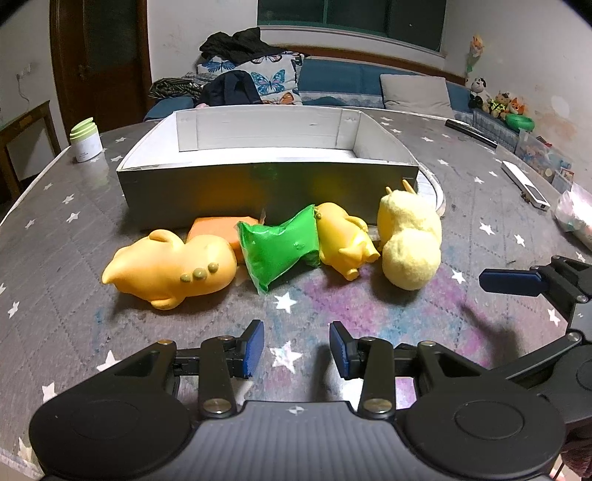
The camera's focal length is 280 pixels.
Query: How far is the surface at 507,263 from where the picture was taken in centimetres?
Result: 24.6
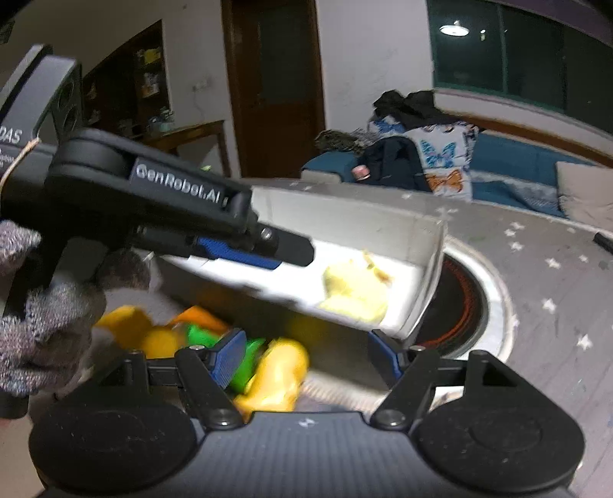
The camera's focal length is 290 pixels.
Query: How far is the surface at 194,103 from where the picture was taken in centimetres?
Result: 227.6
